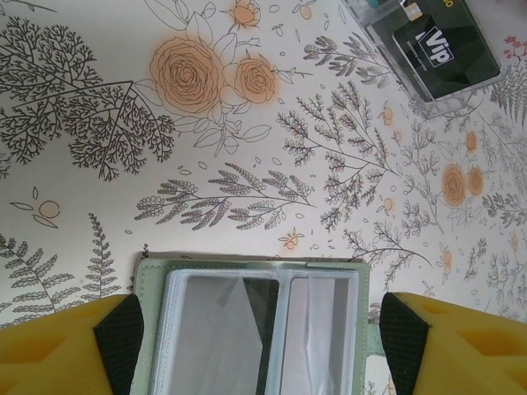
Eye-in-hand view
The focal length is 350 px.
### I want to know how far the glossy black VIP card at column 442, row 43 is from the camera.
24.6 cm

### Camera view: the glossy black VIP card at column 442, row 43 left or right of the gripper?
right

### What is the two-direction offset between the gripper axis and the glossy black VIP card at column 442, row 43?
13.3 cm right; 5.5 cm up

